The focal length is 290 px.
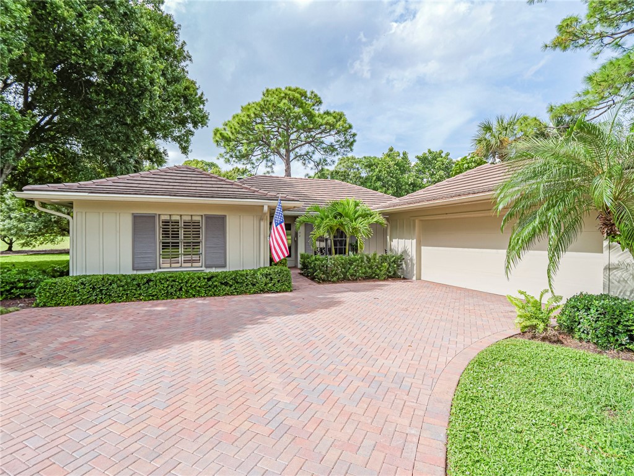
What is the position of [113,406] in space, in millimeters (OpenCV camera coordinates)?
(-2388, 1967, 3451)

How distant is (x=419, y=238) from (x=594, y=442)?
10.3m

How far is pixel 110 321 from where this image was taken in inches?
260

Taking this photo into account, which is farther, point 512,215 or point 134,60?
point 134,60

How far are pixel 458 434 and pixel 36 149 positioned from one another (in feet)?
59.4

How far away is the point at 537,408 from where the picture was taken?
325 centimetres

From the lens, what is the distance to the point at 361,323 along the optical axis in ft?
21.9

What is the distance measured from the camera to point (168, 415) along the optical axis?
326 centimetres

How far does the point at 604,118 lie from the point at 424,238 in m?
7.43

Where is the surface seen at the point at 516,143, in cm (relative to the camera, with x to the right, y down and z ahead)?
(418, -199, 618)

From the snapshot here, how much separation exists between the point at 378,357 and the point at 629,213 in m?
4.80

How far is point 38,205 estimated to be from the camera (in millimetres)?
8992

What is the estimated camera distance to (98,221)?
9.10m

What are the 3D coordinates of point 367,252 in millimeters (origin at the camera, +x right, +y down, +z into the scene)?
(2814, 834, 16516)

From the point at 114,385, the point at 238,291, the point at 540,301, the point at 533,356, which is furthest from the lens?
the point at 238,291

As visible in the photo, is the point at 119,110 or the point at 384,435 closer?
the point at 384,435

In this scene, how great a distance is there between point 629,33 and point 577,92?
1.48m

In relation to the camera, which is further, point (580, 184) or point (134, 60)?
point (134, 60)

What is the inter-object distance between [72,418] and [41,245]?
35.7m

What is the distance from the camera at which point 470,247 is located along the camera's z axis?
10273 millimetres

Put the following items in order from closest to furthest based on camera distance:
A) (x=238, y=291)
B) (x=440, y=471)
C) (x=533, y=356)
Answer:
(x=440, y=471)
(x=533, y=356)
(x=238, y=291)

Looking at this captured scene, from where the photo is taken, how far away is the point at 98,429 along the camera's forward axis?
3.04m

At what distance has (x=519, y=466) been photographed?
245 centimetres
